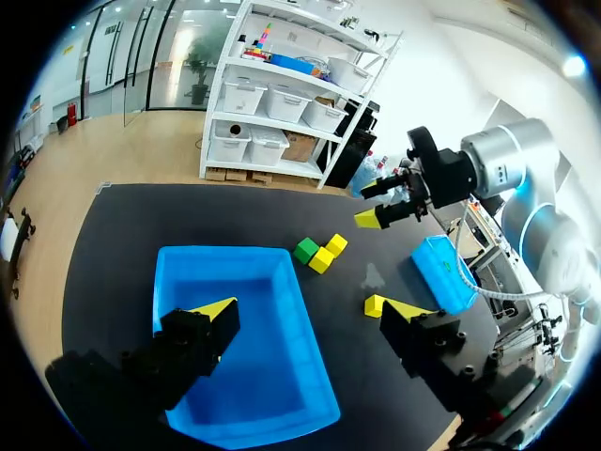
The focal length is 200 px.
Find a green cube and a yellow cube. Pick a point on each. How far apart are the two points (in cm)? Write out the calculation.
Green cube: at (305, 249), depth: about 33.6 cm
Yellow cube: at (322, 258), depth: about 33.5 cm
Difference in the image plane: about 3.3 cm
Depth difference = 33.6 - 33.5 = 0.1 cm
Straight-line distance = sqrt(difference in the image plane^2 + depth difference^2) = sqrt(3.3^2 + 0.1^2) = 3.3 cm
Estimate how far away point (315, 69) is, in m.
1.086
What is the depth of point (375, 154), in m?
2.434
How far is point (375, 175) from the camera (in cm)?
181.5
